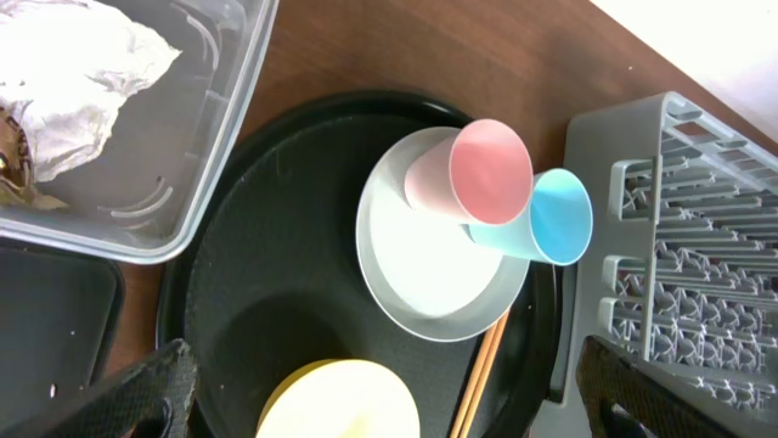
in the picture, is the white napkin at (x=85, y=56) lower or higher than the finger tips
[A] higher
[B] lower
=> [A] higher
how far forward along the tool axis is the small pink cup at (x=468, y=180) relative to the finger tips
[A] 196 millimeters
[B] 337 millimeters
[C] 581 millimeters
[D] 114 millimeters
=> [A] 196 millimeters
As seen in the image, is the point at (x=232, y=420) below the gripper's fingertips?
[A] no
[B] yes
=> [B] yes
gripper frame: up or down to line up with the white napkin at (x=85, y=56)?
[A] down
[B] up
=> [B] up
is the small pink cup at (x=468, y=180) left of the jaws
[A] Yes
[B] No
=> [B] No
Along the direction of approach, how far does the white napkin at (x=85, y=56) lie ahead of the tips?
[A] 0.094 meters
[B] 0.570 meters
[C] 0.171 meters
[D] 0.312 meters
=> [C] 0.171 meters
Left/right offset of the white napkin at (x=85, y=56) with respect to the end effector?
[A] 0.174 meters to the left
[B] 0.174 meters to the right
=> [A] 0.174 meters to the left
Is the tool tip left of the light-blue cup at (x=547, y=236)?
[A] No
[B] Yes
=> [B] Yes
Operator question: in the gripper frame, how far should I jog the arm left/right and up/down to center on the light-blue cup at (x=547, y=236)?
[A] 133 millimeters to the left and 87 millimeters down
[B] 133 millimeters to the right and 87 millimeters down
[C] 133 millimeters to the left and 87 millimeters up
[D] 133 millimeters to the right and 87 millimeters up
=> [B] 133 millimeters to the right and 87 millimeters down
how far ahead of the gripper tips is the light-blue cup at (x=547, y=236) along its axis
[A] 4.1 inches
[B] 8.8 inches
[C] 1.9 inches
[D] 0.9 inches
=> [B] 8.8 inches
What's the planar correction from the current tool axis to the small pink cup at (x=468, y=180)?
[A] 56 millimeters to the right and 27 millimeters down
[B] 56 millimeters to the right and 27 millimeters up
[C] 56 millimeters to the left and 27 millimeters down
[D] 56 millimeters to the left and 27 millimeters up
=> [A] 56 millimeters to the right and 27 millimeters down
